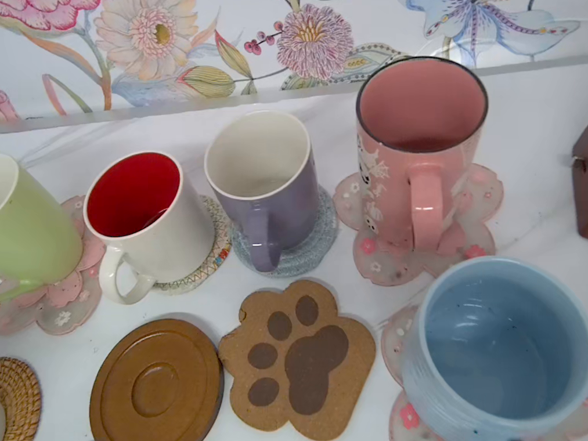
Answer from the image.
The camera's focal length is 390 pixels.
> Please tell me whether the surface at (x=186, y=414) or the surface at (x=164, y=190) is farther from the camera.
The surface at (x=164, y=190)
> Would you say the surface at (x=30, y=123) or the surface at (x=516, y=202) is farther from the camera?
The surface at (x=30, y=123)
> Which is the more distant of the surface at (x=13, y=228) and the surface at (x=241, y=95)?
The surface at (x=241, y=95)
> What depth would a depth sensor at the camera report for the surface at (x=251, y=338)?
About 322 millimetres
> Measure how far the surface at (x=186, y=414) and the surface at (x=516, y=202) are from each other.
About 328 millimetres
